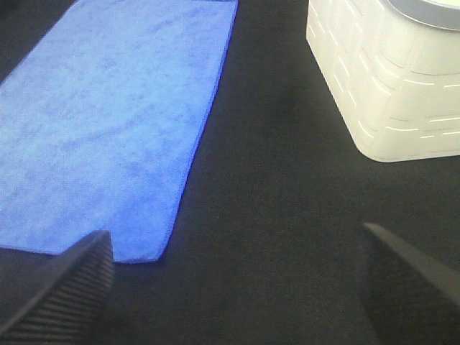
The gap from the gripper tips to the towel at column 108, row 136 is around 38.5 centimetres.
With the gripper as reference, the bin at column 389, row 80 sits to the right.
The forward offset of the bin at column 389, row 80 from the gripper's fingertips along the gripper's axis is 24.9 centimetres.
